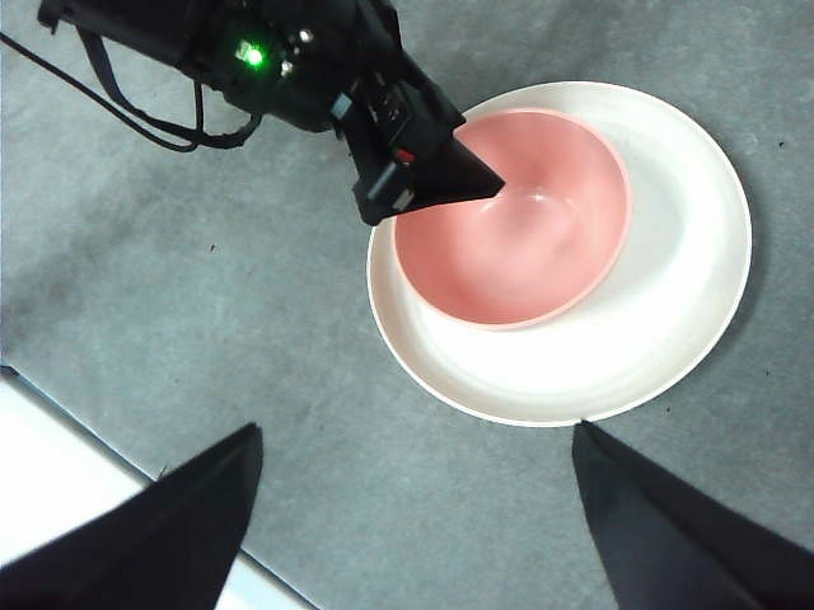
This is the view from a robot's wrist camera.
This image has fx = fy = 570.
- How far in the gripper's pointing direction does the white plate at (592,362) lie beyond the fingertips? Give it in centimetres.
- Close to 16.6 cm.
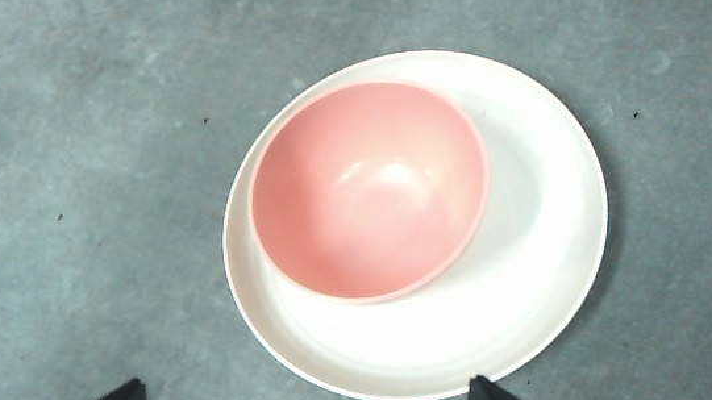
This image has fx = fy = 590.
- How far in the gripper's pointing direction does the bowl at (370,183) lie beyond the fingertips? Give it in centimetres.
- Close to 24.2 cm.
